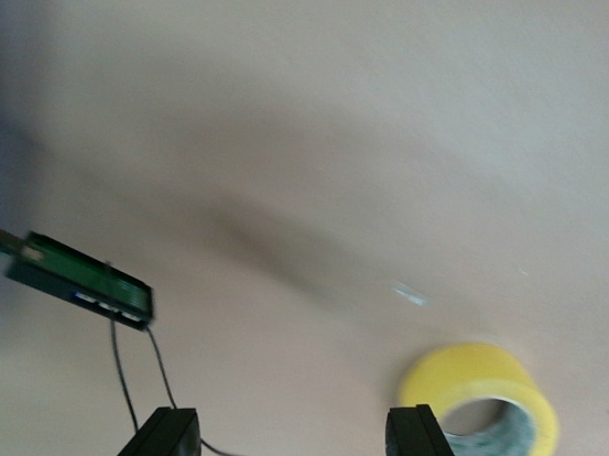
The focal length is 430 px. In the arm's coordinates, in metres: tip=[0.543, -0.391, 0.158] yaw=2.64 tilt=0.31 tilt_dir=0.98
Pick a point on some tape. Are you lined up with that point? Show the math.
Tape: at (455, 376)
Going straight down, the gripper lands at: (311, 265)
Error right in the picture ≈ 0.103 m
Error up in the picture ≈ -0.073 m
Picture right, in the arm's axes = (cos(yaw), sin(yaw)) = (cos(2.64), sin(2.64)) = (-0.877, 0.481)
Picture up, in the arm's axes = (-sin(yaw), cos(yaw)) = (-0.481, -0.877)
Move = error right · picture right + error up · picture up = 0.103 · (-0.877, 0.481) + (-0.073) · (-0.481, -0.877) = (-0.055, 0.114) m
New position = tip + move = (0.543, -0.391) + (-0.055, 0.114) = (0.488, -0.277) m
Distance to move = √((-0.055)² + 0.114²) = 0.127 m
Lined up (within 0.02 m)? 0.127 ≥ 0.02, so no
